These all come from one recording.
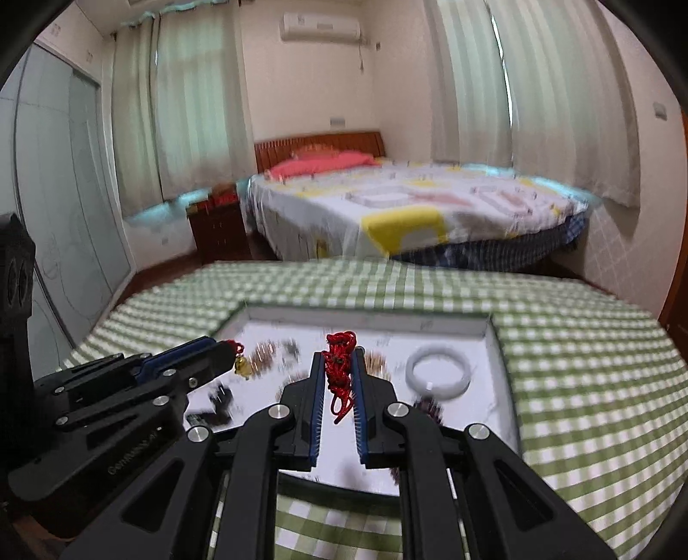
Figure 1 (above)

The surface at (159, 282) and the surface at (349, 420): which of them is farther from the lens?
The surface at (159, 282) is the farther one.
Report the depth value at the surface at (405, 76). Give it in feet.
Approximately 5.9 ft.
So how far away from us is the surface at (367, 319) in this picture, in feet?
Roughly 1.0 ft.
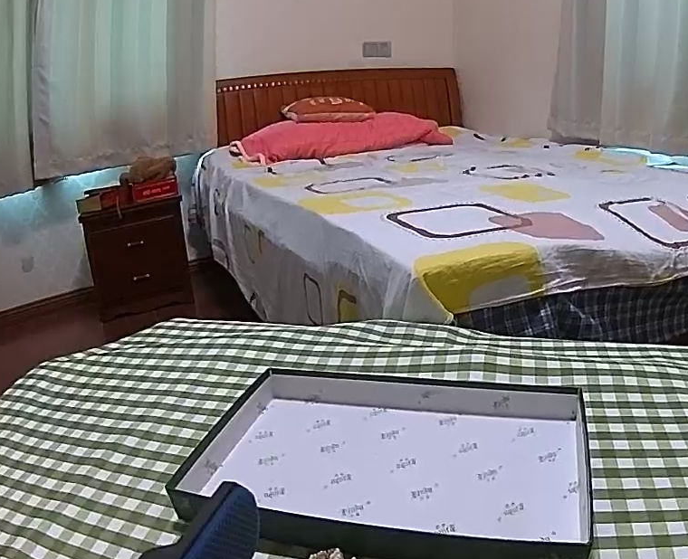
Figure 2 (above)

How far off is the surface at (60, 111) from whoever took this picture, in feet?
7.3 ft, roughly.
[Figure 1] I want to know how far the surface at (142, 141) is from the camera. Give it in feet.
I'd say 5.0 ft.
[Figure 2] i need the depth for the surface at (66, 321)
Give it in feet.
The surface at (66, 321) sits about 7.8 ft away.
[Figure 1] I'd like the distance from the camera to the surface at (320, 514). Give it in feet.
Roughly 0.5 ft from the viewpoint.
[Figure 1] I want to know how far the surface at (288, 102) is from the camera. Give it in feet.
6.7 ft, roughly.
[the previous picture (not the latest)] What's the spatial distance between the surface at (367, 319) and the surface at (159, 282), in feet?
Approximately 7.2 ft.
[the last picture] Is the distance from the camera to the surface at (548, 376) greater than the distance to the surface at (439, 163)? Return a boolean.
False
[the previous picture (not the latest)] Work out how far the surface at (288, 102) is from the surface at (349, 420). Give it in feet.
They're about 9.1 ft apart.
